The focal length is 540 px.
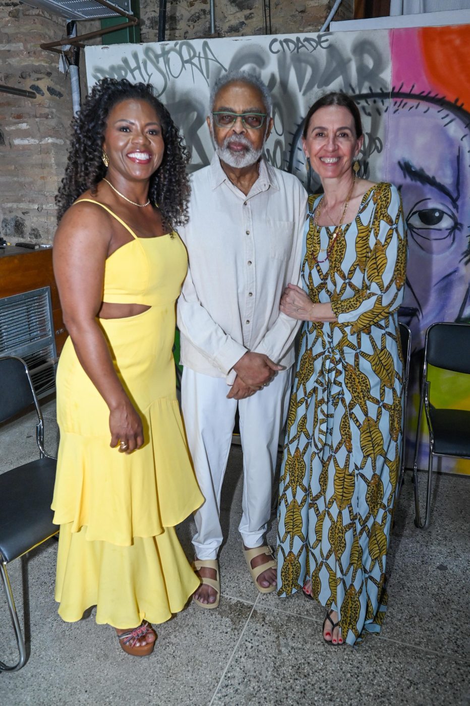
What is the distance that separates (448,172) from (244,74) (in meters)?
1.37

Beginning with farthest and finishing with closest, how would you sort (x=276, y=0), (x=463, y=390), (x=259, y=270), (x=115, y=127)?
(x=276, y=0), (x=463, y=390), (x=259, y=270), (x=115, y=127)

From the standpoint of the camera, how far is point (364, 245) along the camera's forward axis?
1.79 m

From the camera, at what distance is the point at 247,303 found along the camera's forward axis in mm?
2078

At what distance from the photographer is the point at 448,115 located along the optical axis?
273 cm

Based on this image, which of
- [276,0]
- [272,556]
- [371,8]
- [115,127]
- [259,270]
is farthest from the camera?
[371,8]

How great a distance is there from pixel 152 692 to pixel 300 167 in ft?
8.50

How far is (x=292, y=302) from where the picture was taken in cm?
209

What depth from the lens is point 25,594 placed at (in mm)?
2297

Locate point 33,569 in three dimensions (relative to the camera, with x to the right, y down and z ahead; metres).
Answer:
(-0.92, 0.99, 2.46)

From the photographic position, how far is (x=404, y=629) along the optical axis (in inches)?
81.9

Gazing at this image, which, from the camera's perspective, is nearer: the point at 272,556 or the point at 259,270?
the point at 259,270

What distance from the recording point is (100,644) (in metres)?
2.03

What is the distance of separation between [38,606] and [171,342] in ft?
4.13

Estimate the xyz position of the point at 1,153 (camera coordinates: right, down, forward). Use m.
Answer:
(-1.95, -1.68, 4.53)

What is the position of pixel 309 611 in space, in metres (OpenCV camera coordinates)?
(0.30, 1.04, 2.17)

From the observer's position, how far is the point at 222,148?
197 centimetres

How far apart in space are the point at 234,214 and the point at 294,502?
112 centimetres

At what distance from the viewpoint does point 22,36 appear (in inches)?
166

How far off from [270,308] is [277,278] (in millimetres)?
126

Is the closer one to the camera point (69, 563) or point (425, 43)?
point (69, 563)

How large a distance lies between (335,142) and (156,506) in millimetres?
1384

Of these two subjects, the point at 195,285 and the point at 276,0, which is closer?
the point at 195,285
